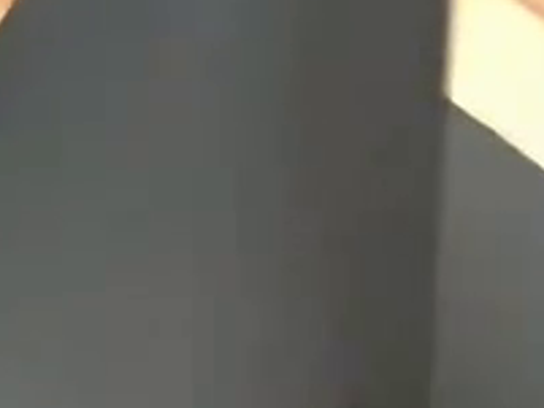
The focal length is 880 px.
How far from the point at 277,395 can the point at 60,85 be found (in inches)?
4.52

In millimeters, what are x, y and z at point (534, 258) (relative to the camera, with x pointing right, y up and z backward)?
(55, -12, -185)

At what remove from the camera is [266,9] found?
0.789ft

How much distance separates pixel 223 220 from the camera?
8.15 inches

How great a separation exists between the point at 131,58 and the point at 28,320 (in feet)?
0.261

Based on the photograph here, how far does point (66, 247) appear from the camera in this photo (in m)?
0.215

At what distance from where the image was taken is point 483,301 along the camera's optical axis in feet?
0.597

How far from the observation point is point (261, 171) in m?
0.211

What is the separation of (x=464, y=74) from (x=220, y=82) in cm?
6.1

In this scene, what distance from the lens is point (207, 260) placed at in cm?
20.2

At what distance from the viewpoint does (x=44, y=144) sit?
0.773 ft

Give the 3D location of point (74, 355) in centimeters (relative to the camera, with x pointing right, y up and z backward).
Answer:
(-4.5, -3.5, -19.8)

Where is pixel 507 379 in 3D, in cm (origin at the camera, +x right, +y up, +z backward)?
(4.7, -3.5, -17.1)

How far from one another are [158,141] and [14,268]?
0.156 ft

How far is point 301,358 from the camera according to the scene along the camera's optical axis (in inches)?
7.10

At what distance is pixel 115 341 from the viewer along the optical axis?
0.197 metres
